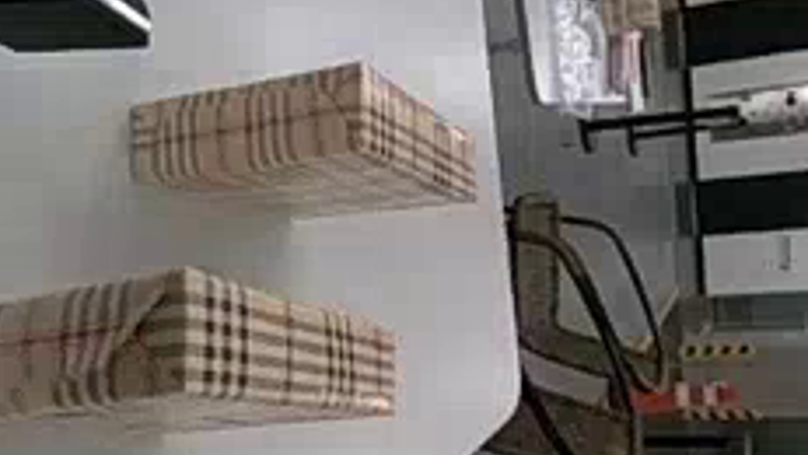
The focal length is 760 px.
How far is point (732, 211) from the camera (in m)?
9.77
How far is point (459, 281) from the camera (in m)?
0.59
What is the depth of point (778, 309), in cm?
990.5
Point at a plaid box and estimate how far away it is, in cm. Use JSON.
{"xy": [316, 141], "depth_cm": 27.0}
